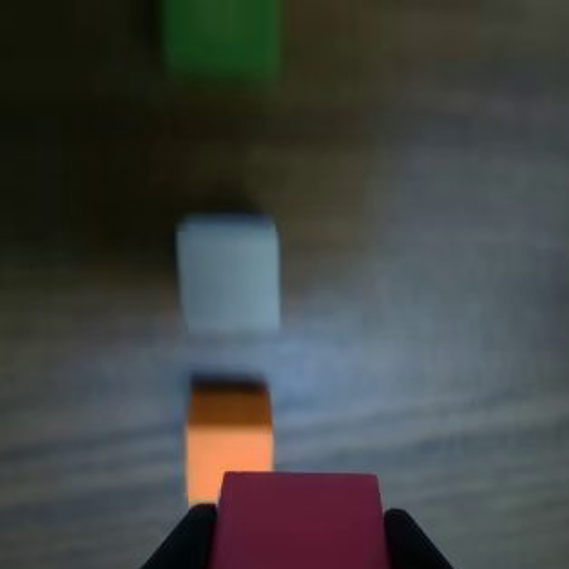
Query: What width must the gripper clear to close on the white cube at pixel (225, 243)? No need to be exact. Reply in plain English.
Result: In reality, the white cube at pixel (225, 243) is 3 centimetres wide.
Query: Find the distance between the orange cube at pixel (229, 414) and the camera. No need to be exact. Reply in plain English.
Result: From the lens, the orange cube at pixel (229, 414) is about 18 centimetres away.
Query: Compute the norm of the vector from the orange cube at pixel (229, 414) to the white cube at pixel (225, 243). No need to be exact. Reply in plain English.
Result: A string stretched from the orange cube at pixel (229, 414) to the white cube at pixel (225, 243) would measure 5 centimetres.
